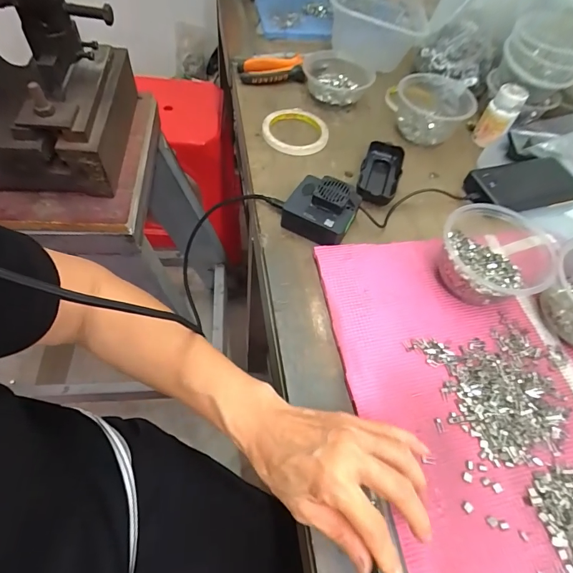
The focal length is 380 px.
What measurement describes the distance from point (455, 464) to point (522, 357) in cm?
13.8

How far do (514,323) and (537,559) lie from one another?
0.215 m

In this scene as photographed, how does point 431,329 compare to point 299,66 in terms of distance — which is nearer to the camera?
point 431,329

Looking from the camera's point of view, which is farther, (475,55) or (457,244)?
(475,55)

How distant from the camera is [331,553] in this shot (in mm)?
295

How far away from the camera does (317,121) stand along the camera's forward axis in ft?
1.871

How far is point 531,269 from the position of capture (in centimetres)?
45.6

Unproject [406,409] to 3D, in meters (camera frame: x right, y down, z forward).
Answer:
(0.111, 0.114, 0.348)

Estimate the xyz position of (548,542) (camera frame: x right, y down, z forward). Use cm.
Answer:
(20.8, 20.4, 30.1)

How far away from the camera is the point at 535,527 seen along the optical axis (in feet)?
1.004

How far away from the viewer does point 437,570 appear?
11.29 inches

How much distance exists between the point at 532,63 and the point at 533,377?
0.469 metres

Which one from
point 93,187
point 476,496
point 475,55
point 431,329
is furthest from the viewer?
point 475,55

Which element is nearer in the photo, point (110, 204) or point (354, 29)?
point (110, 204)

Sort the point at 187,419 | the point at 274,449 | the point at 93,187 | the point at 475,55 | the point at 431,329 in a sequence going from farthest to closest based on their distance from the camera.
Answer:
the point at 187,419 → the point at 475,55 → the point at 93,187 → the point at 431,329 → the point at 274,449

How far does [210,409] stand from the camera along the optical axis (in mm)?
304

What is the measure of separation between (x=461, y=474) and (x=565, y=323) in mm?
195

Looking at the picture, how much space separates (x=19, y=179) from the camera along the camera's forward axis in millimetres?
476

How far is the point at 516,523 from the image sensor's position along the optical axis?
30.7 centimetres

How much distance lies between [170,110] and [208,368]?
0.894 meters

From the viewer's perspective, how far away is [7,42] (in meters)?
0.481

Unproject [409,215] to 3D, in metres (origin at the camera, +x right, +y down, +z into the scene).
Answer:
(0.163, -0.095, 0.503)

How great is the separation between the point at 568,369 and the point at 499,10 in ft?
1.903
